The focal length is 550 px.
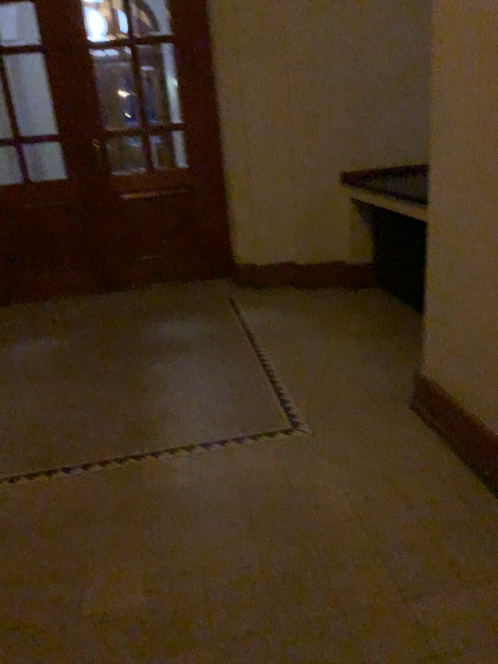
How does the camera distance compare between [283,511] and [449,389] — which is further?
[449,389]

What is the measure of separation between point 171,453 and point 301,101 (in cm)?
313

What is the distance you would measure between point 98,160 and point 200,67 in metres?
1.22

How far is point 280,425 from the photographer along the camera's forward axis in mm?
2773

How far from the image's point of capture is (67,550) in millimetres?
2049

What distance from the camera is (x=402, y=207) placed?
395 cm

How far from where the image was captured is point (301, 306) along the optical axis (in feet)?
14.6

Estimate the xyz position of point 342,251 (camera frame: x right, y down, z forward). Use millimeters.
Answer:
(808, -625, 4727)

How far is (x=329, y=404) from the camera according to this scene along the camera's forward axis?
2.91 metres

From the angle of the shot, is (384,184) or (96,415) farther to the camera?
(384,184)

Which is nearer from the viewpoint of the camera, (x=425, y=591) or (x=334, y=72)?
(x=425, y=591)

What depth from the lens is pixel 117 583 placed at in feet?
6.16

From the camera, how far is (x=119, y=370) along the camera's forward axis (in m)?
3.56

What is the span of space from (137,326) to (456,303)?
2.66 m

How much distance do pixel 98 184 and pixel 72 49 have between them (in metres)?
1.10

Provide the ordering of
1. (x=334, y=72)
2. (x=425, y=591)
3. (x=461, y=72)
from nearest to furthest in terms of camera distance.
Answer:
(x=425, y=591) → (x=461, y=72) → (x=334, y=72)

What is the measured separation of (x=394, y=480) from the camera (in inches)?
89.4

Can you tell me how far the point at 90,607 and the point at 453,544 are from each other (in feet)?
4.06

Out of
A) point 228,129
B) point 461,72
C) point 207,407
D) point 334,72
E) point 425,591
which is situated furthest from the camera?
point 228,129

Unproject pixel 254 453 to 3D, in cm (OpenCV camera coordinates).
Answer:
(3, 60, 256)

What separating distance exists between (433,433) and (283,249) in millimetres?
2682

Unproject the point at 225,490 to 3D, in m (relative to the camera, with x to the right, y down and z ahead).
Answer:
(-0.09, 0.69, 2.32)

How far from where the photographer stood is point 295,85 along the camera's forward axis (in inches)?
174
